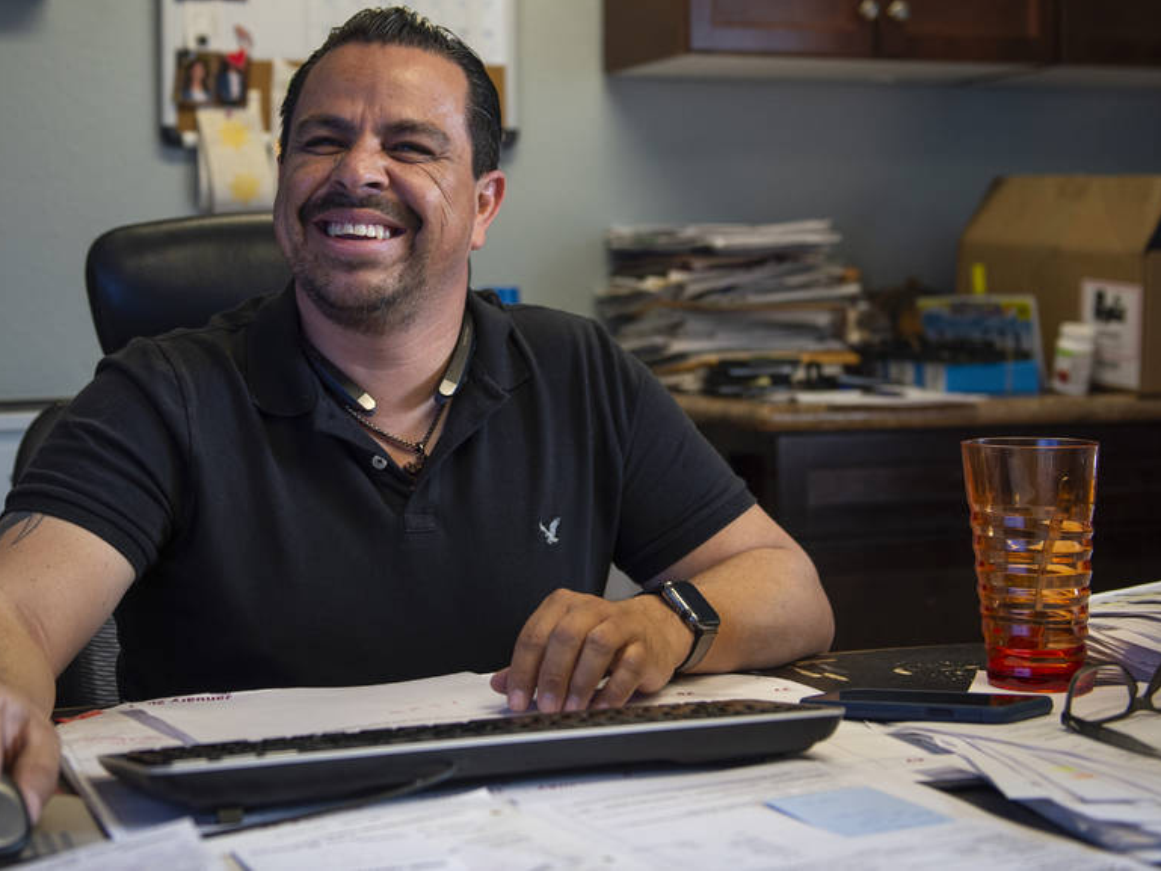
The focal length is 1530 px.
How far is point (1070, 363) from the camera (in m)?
2.798
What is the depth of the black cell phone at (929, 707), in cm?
101.2
